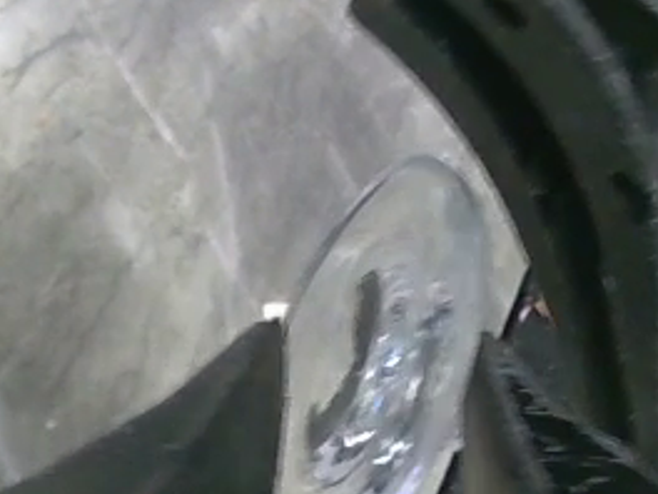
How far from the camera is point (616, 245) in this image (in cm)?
14.9

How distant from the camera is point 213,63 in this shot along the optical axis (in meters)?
0.277

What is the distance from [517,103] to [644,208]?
3.0 cm

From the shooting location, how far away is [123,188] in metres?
0.251

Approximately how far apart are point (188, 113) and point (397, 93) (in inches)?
3.20

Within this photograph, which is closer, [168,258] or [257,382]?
[257,382]

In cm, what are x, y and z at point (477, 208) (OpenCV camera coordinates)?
(4.9, -1.3, 32.0)

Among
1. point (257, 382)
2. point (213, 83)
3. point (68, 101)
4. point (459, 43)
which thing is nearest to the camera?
point (257, 382)

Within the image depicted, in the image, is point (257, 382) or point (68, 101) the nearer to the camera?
point (257, 382)

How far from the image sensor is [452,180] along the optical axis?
315 mm

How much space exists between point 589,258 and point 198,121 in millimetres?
138

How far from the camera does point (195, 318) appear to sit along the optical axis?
0.254 m

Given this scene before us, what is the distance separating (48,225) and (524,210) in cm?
12.1

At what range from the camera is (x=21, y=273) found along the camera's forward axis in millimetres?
230

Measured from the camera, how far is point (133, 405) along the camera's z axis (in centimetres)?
23.8

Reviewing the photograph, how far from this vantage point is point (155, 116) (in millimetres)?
262

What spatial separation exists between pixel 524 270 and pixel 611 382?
17.6 cm

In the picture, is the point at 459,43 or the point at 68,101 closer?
the point at 459,43

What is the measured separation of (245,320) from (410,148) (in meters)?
0.089

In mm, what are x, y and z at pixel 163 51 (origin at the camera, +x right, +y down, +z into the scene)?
(-44, -53, 268)

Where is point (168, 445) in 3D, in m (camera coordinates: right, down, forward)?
(-0.016, 0.019, 0.098)

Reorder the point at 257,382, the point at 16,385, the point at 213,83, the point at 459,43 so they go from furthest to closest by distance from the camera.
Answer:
the point at 213,83 → the point at 16,385 → the point at 459,43 → the point at 257,382

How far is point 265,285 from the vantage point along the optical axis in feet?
0.886
